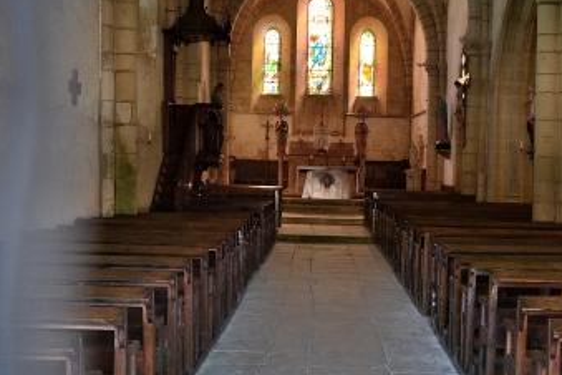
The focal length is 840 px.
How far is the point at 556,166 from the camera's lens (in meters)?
11.1

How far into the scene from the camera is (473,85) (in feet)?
55.2

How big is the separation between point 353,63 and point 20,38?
28.2 metres

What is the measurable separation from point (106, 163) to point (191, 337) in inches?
208

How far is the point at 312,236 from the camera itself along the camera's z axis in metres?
15.0

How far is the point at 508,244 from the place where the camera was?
23.5 feet

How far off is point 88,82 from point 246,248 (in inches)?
110

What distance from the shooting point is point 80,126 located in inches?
387

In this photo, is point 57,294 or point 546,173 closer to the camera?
point 57,294

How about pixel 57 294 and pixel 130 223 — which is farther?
pixel 130 223

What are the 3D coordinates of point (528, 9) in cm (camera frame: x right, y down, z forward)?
(436, -315, 1450)

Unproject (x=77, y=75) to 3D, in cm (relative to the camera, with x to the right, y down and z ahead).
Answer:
(-227, -126, 949)

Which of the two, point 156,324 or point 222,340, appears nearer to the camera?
point 156,324

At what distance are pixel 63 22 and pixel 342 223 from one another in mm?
9699

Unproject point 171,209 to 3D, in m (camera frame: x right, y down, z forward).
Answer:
(-1.54, 0.31, 12.02)

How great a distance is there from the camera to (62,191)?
29.8 ft

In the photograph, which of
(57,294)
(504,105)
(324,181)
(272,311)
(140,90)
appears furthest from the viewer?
(324,181)

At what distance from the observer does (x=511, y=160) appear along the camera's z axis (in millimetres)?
15201

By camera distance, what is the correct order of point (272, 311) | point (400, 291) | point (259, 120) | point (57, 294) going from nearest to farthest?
1. point (57, 294)
2. point (272, 311)
3. point (400, 291)
4. point (259, 120)

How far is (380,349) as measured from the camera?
21.3 ft

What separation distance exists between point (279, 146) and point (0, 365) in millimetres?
23491

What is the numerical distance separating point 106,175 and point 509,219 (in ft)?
17.2

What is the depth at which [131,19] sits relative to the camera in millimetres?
10629
